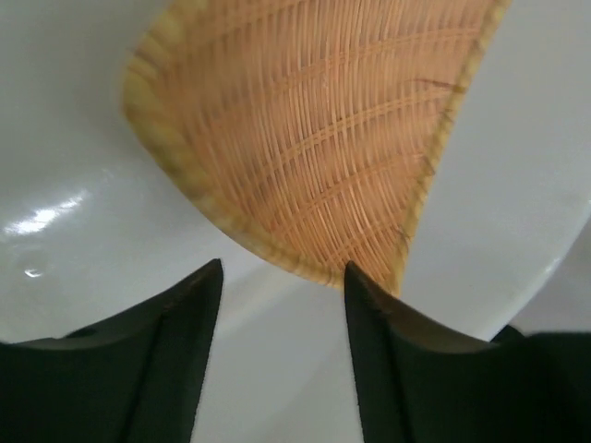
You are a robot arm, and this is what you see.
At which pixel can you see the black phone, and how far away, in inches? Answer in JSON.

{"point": null, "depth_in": null}

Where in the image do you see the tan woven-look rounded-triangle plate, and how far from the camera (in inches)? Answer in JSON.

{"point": [314, 138], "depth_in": 7.9}

